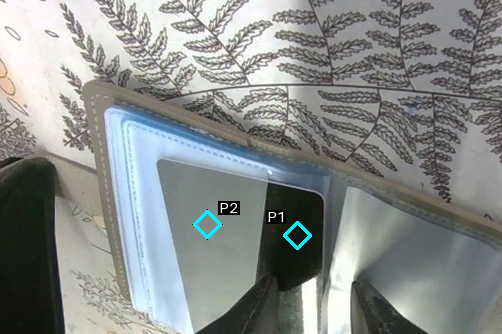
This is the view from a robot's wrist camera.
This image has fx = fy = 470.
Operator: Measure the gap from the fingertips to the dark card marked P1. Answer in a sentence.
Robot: The separation between the fingertips and the dark card marked P1 measures 0.7in.
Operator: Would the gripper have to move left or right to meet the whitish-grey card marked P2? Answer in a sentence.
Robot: Compared with the jaws, the whitish-grey card marked P2 is off to the left.
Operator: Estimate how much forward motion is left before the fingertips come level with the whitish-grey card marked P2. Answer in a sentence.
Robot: In the gripper's forward direction, the gap from the tips to the whitish-grey card marked P2 measures 0.7in.
